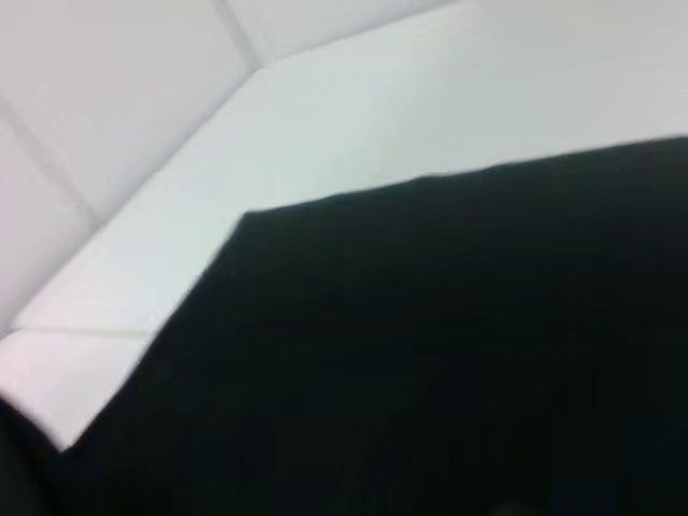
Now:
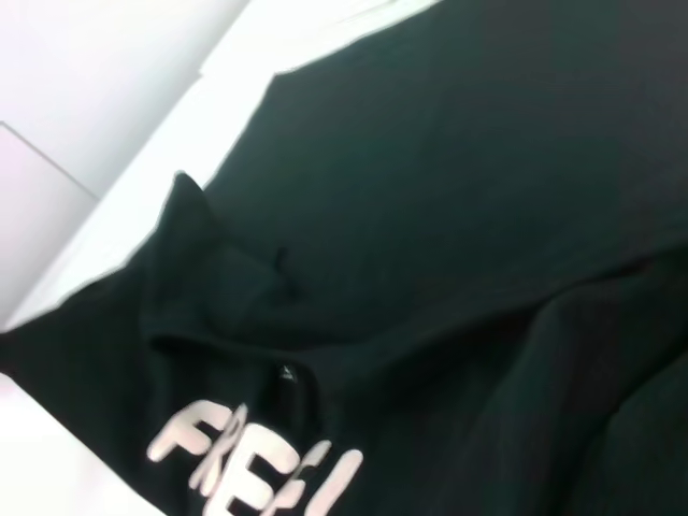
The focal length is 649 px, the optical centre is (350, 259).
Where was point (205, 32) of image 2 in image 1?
[36, 258]
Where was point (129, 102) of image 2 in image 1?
out of view
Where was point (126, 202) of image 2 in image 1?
out of view
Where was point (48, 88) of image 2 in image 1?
out of view
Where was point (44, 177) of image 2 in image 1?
out of view
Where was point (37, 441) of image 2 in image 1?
out of view
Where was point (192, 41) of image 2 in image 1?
[17, 269]
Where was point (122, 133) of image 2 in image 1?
out of view
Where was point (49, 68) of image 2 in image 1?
out of view
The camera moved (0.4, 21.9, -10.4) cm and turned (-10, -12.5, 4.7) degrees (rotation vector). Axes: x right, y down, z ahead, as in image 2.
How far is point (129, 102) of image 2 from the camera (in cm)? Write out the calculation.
Same point in image 1: out of view, so can't triangulate
Estimated depth ≈ 94.8 cm
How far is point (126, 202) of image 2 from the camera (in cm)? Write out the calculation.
Same point in image 1: out of view, so can't triangulate
Estimated depth ≈ 81.1 cm
